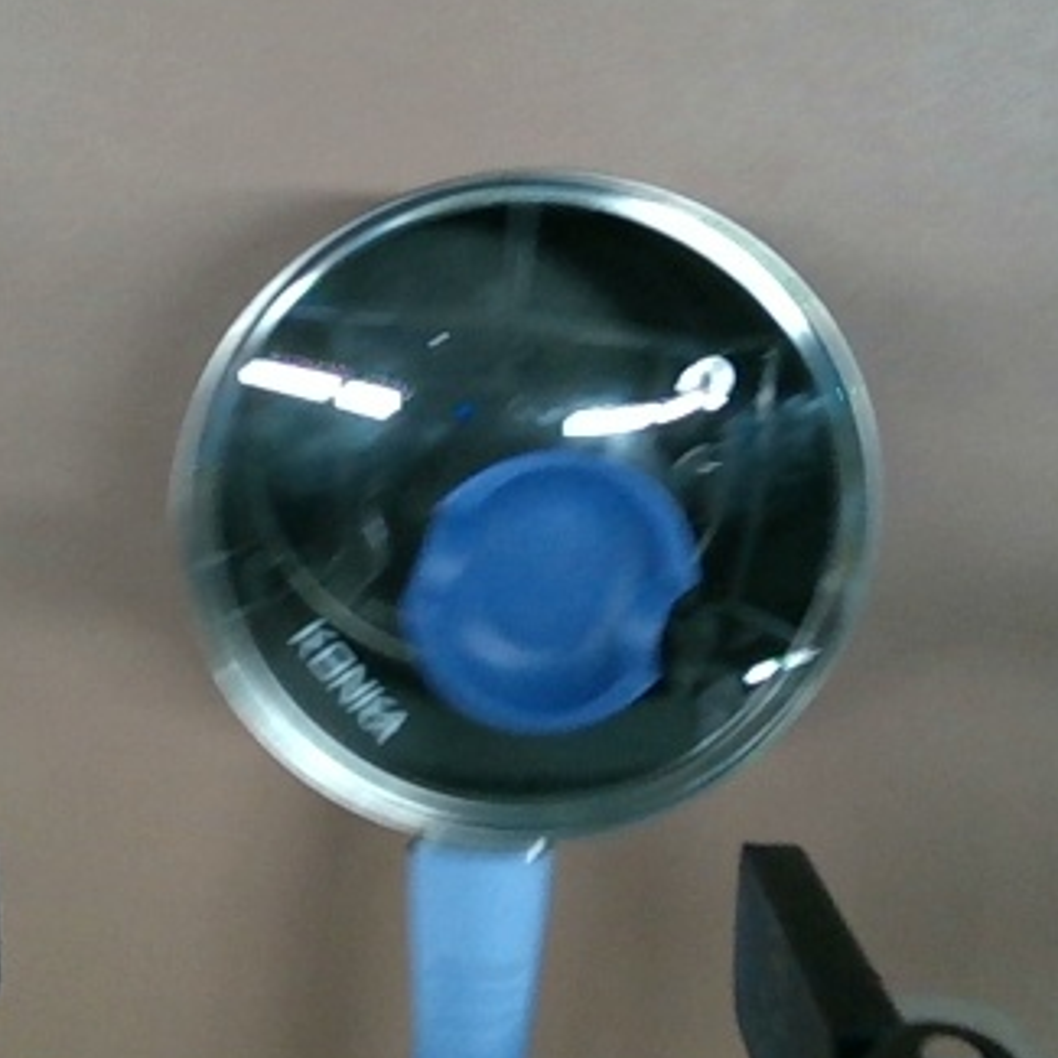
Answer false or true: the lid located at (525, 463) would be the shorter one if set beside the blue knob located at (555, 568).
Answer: false
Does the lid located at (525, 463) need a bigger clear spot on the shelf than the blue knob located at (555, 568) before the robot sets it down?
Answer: yes
